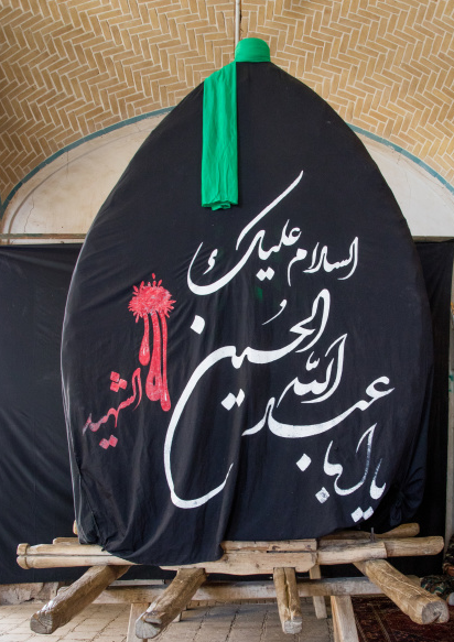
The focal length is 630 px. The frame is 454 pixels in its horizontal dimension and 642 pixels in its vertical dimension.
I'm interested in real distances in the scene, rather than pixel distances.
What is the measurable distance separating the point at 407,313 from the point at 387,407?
1.41ft

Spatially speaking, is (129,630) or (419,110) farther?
(419,110)

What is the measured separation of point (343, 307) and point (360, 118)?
3353 millimetres

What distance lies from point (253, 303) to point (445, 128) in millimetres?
3439

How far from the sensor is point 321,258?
288 centimetres

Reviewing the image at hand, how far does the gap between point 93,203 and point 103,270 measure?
9.83 ft

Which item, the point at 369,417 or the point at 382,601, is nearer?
the point at 369,417

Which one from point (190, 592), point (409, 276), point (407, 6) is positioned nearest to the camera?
point (190, 592)

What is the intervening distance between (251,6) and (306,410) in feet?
11.6

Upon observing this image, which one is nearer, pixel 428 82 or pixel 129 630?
pixel 129 630

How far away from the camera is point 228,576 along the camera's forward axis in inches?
201

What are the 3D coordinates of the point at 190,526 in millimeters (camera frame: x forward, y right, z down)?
(2587, -154, 857)

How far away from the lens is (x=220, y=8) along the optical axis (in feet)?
16.1

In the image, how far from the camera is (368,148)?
18.7 feet

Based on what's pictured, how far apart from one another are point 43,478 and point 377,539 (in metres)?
3.08

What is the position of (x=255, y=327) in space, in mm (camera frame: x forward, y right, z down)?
(2798, 125, 30)

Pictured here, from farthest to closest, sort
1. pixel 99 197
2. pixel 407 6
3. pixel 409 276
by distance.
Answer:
pixel 99 197 → pixel 407 6 → pixel 409 276

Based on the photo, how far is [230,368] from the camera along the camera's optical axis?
2.76 metres

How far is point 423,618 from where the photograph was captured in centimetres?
184

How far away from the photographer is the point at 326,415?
271cm

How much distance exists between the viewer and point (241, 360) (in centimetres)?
277

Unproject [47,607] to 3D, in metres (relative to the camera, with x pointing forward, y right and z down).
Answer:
(2.00, -0.57, 0.92)

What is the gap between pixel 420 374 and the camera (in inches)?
105
